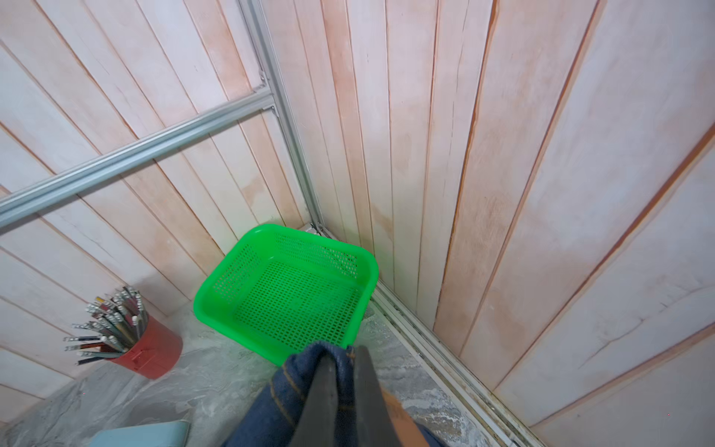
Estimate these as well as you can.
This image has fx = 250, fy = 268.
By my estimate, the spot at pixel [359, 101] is 37 cm from the camera.
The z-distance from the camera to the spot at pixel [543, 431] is 39 cm.
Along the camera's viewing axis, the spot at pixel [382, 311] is 57 cm out.
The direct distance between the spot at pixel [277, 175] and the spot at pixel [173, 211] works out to 25 cm.
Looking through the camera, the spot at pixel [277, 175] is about 68 cm away.
